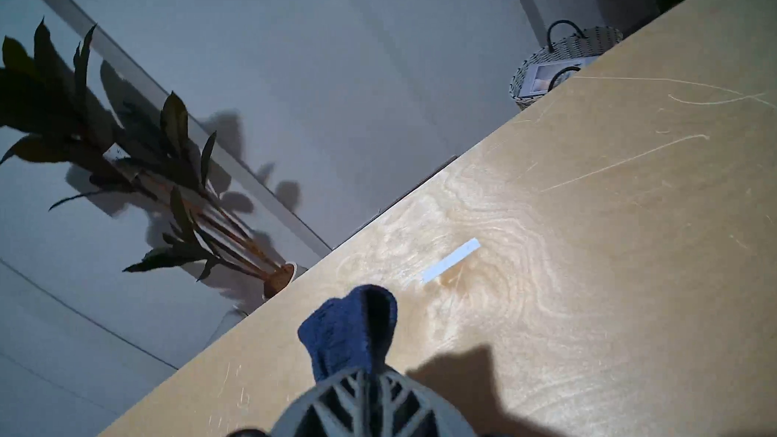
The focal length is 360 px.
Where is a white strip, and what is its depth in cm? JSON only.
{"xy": [471, 243], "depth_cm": 23.8}
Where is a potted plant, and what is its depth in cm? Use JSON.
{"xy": [33, 96], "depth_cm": 86.3}
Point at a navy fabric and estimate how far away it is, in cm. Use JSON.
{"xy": [349, 330], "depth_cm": 12.9}
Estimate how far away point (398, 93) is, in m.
1.529
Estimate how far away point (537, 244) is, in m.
0.206
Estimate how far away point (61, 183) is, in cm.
143.2
